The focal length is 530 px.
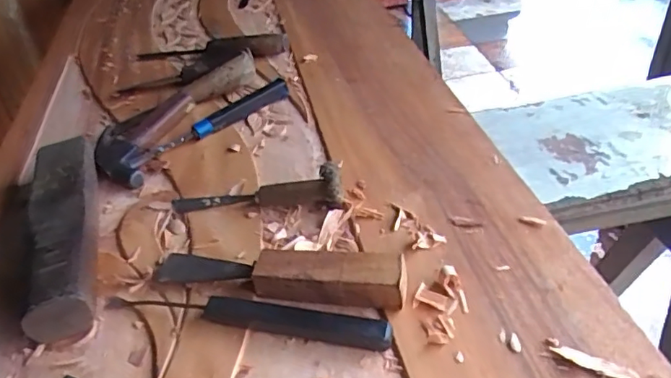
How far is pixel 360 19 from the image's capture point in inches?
35.83

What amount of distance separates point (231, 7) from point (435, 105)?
1.627ft

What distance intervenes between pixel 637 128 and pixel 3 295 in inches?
28.31

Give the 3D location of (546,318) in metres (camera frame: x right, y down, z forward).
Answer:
(0.166, 0.102, 0.417)

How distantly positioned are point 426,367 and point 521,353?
0.235 feet

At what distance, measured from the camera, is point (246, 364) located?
0.416 meters

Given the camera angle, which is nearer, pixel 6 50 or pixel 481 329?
pixel 481 329

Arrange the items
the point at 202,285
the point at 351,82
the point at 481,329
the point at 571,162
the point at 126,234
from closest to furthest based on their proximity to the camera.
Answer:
the point at 481,329 → the point at 202,285 → the point at 126,234 → the point at 571,162 → the point at 351,82

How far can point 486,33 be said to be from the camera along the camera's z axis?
2.653 metres

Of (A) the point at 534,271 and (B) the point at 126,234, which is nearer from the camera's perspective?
(A) the point at 534,271

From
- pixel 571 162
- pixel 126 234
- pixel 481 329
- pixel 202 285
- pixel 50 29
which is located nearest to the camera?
pixel 481 329

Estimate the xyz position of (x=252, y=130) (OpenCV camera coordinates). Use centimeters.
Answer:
(-10.5, -7.4, 66.2)

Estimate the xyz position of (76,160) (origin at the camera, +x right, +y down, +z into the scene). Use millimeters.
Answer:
(-285, -32, 579)

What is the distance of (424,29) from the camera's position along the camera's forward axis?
1375mm

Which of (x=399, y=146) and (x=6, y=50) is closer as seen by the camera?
(x=399, y=146)

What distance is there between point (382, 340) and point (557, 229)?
0.658ft

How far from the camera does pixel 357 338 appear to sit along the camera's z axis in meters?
0.411

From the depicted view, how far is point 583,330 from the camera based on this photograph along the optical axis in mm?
408

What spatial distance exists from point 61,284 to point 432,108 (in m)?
0.449

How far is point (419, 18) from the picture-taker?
1.341m

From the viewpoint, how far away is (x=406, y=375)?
39.6 centimetres

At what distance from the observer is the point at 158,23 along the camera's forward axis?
941mm

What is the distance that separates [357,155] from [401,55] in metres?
0.251
